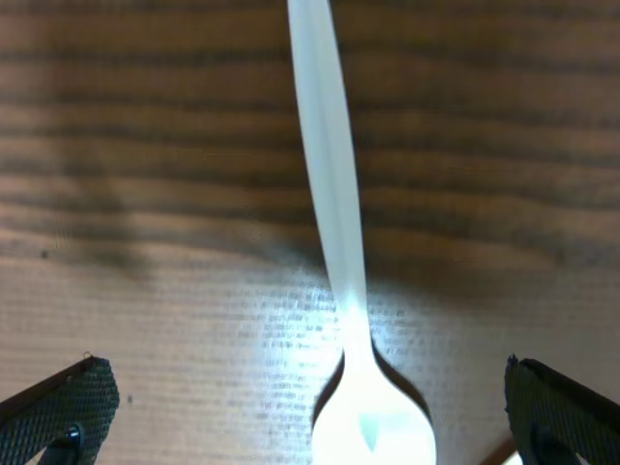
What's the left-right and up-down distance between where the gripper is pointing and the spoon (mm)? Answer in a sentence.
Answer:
In the wrist camera view, aligning the jaws with the spoon takes a move of 22 millimeters right and 39 millimeters down.
